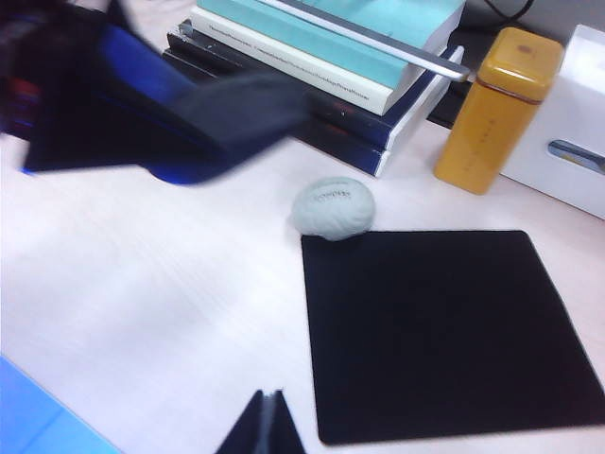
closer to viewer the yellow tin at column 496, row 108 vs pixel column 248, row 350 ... Pixel column 248, row 350
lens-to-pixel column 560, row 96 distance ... 38.6 cm
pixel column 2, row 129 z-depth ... 15.8 cm
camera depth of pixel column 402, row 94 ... 45.8 cm
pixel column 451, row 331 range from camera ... 34.7 cm
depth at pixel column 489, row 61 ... 36.5 cm
